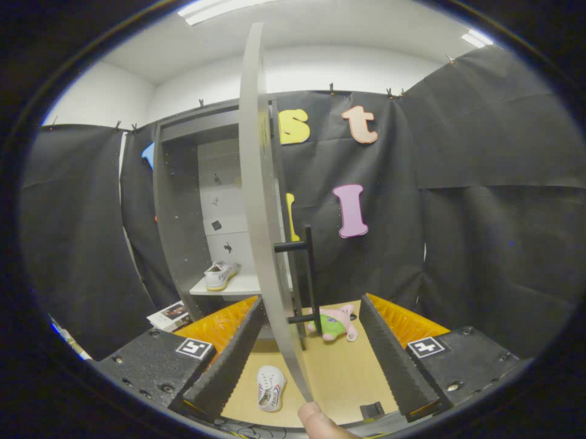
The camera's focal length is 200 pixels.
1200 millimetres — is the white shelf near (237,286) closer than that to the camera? Yes
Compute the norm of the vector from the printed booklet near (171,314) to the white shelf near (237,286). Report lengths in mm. They're about 489 millimetres apart.
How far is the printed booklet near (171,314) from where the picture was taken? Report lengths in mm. It's roughly 679 millimetres from the lens.
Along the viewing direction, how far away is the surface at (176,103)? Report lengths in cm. That's 96.5 centimetres.
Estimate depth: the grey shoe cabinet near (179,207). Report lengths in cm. The grey shoe cabinet near (179,207) sits about 58.4 centimetres away.
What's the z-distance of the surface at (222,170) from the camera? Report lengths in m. 0.749 metres from the camera.
